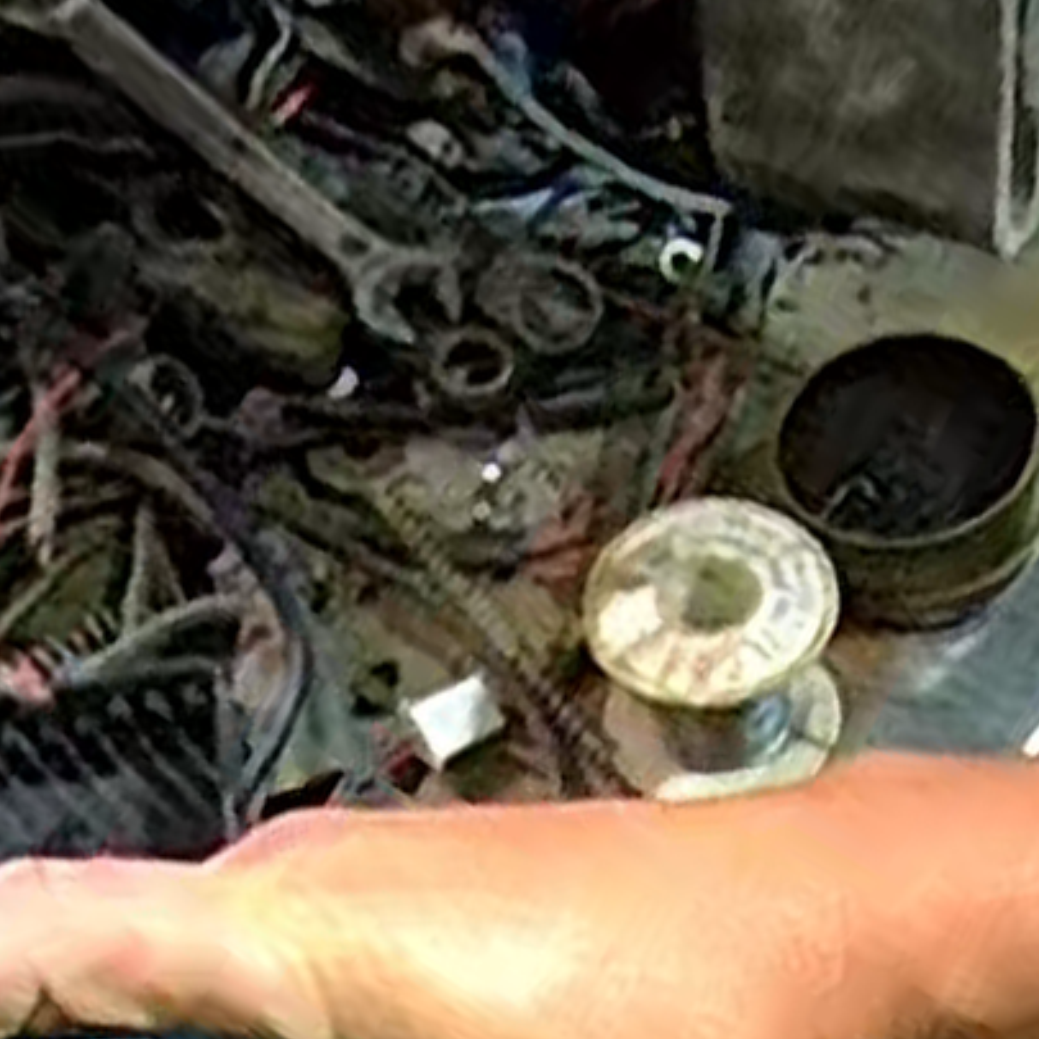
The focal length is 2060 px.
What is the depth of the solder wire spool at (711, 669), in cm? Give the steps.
Edge pixels: (711, 498), (711, 799)
Physical span ≈ 6.8 cm
Span in pixels = 799 − 498 = 301 px
Distance from the camera = focal length × physical span / span in pixels = 2060 × 6.8 / 301 = 46.5 cm
